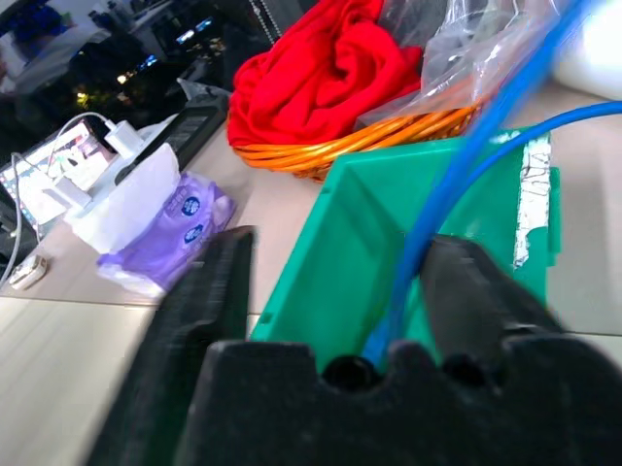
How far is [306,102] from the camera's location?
0.285m

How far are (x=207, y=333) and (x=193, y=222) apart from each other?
0.313 metres

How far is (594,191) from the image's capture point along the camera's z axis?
0.719ft

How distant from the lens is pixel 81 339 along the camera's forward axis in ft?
1.295

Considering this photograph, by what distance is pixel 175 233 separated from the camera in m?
0.358

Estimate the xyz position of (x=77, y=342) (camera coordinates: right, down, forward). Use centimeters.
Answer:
(-23.6, 11.3, 39.5)

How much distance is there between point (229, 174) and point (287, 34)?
191 mm

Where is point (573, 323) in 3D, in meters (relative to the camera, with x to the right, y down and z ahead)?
(0.127, 0.043, 0.182)

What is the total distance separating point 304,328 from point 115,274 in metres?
0.240

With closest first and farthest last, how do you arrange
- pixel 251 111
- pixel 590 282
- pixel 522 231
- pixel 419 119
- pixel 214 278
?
pixel 214 278 < pixel 522 231 < pixel 590 282 < pixel 419 119 < pixel 251 111

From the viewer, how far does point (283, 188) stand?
38.7 cm

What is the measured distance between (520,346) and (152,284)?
31.9 centimetres

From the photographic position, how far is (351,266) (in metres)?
0.218

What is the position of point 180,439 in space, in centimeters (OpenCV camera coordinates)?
(-2.1, 3.5, 6.4)

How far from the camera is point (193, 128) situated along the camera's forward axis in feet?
1.869

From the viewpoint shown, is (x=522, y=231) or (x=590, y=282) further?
(x=590, y=282)

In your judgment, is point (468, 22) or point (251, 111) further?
point (251, 111)

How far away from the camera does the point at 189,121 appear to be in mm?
601

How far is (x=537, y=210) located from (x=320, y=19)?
25.1 cm

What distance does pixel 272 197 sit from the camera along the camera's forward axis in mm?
388

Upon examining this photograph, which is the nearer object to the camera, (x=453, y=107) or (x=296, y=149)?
(x=453, y=107)

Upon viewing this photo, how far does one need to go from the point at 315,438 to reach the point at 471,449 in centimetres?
1.9

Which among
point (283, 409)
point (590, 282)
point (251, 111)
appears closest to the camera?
point (283, 409)
